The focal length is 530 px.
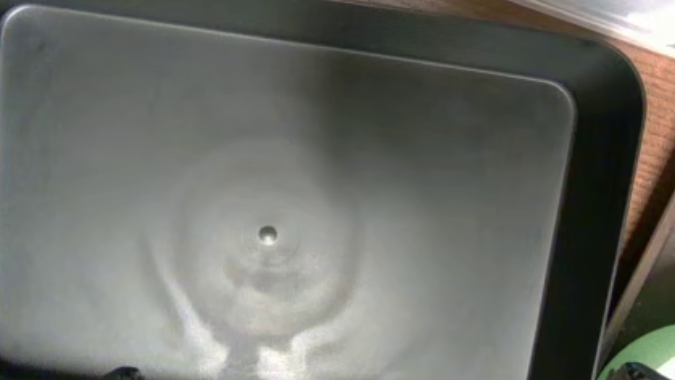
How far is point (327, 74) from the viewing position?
226 millimetres

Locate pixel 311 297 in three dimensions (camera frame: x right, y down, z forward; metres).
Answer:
(-0.011, 0.048, 0.232)

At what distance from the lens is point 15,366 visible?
0.24 metres

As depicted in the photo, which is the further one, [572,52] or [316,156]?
[316,156]

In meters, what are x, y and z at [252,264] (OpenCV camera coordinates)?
(-0.037, 0.033, 0.233)

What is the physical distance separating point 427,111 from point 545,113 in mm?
51

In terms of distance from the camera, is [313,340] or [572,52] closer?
[572,52]

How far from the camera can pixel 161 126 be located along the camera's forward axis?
23.2cm

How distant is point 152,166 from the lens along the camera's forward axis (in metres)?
0.23

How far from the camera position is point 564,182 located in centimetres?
22.1

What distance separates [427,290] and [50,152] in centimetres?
17.5

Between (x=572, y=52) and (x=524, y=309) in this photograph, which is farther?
(x=524, y=309)

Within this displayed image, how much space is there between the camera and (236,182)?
9.10 inches

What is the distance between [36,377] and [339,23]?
0.21 metres

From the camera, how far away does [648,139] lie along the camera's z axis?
219mm

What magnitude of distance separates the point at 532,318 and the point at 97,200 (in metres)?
0.20

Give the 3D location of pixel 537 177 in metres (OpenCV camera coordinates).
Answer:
(0.087, -0.005, 0.222)

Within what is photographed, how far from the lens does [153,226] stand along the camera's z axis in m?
0.23

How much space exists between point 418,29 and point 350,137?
5.3cm

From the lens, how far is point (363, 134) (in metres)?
0.23

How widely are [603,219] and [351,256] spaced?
0.342 ft
